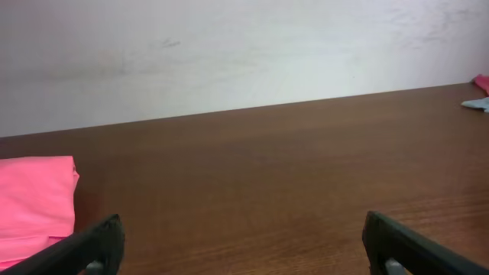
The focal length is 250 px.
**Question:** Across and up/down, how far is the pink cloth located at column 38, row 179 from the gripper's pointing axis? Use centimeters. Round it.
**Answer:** The gripper should go 27 cm left and 12 cm down.

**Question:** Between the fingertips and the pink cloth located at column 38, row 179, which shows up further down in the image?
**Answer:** The fingertips are further down in the image.

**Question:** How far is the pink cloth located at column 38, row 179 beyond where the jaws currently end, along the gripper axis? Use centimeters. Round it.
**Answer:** About 19 cm along the axis.

